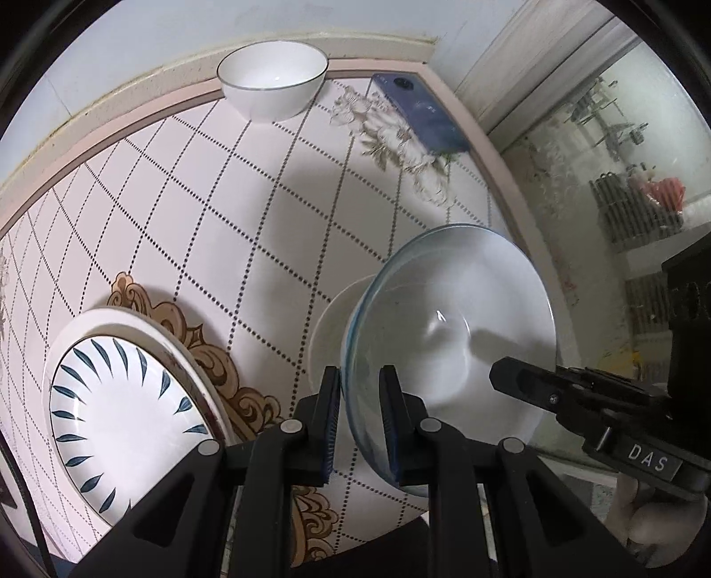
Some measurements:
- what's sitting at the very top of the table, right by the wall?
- a small white bowl
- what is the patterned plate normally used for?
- serving or eating food
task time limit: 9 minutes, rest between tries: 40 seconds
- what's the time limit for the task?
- the time limit for the task is 9 minutes.
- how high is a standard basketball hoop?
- 10 feet, about 3 metres
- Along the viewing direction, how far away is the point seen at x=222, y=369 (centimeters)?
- Approx. 19 centimeters.
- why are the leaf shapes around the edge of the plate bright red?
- they're not red, the leaf shapes are dark blue.
